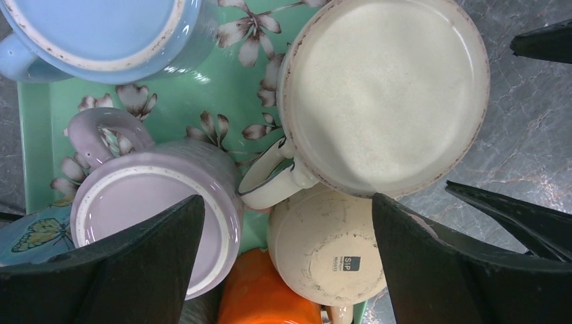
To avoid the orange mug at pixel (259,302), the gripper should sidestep right.
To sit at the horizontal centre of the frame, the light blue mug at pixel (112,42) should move right.
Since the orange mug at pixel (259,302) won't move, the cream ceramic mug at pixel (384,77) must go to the left in the image to meet it.
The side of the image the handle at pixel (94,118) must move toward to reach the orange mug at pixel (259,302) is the right.
